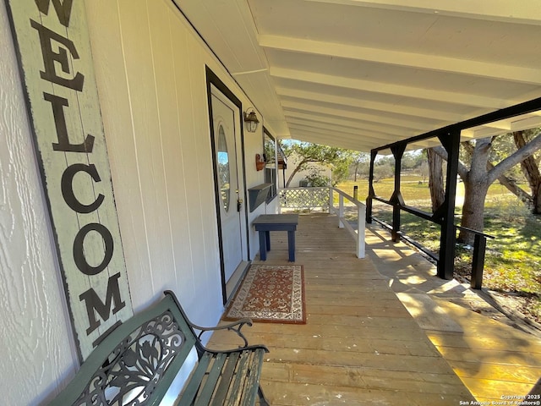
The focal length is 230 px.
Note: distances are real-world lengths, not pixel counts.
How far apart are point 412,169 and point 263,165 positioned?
815 centimetres

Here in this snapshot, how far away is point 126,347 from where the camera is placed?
3.00ft

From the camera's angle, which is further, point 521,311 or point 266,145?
point 266,145

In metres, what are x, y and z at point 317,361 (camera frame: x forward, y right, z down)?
(1.71, 0.35, 1.19)

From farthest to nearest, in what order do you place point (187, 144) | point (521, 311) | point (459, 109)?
point (521, 311), point (459, 109), point (187, 144)

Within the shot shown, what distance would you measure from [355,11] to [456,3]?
49cm

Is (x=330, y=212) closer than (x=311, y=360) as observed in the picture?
No

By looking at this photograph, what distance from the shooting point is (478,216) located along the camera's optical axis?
5945 millimetres

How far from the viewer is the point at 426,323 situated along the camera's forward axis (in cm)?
218

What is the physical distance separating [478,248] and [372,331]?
245cm

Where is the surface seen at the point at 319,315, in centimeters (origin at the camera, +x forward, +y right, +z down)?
(225, 49, 111)

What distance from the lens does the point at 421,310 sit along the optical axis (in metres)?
2.38

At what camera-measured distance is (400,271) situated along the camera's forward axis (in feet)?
13.0

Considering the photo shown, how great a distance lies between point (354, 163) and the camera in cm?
1590

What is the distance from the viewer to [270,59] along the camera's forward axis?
7.04 feet

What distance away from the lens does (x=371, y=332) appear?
6.53 ft

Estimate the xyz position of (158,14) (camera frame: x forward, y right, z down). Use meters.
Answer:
(1.28, -0.63, -1.06)

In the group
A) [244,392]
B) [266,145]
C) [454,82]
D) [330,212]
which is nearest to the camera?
[244,392]

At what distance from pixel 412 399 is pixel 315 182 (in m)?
9.13

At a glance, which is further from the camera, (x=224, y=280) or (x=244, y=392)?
(x=224, y=280)

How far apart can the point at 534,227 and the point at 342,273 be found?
7.65 meters

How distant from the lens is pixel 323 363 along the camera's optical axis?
1691 mm

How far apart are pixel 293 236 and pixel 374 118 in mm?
2142
